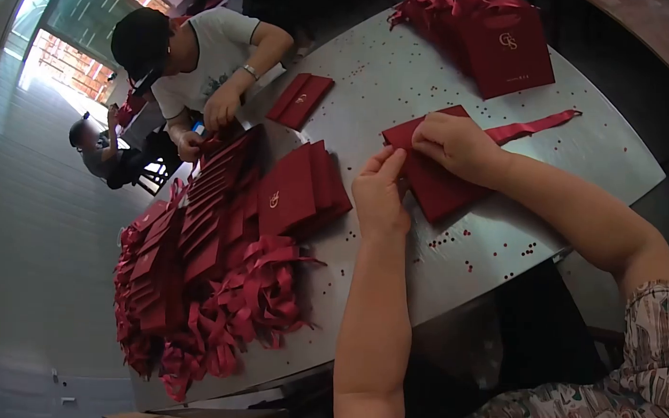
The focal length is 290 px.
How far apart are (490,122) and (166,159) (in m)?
2.343

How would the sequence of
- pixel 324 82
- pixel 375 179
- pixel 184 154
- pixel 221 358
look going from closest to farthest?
pixel 375 179, pixel 221 358, pixel 324 82, pixel 184 154

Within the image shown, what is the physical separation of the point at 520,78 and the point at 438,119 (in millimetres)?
213

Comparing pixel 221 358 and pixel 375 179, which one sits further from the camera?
pixel 221 358

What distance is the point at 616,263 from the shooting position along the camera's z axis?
209 millimetres

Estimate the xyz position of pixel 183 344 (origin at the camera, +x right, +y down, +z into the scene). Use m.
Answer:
(-0.342, 0.279, 0.534)

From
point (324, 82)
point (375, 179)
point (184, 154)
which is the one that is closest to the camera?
point (375, 179)

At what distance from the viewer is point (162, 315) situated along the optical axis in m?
0.500

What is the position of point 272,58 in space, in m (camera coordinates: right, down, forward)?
(-0.170, -0.390, 0.679)

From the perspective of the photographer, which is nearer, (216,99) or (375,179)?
(375,179)

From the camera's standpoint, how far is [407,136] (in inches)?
14.72

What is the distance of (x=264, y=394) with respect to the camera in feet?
4.105

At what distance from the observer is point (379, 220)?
1.107 ft

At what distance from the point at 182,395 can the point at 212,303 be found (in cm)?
31.4

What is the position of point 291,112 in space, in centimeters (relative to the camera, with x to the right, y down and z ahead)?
(-10.1, -21.8, 63.8)

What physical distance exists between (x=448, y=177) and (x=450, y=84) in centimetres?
21.1

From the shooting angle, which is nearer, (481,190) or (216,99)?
(481,190)

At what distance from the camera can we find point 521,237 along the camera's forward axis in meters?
0.324

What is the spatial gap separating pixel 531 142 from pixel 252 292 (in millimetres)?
488

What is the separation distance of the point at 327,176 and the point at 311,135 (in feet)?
0.477

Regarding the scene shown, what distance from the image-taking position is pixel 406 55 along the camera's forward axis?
53.3cm

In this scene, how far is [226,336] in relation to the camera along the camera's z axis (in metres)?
0.494

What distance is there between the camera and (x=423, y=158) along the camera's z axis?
363 millimetres
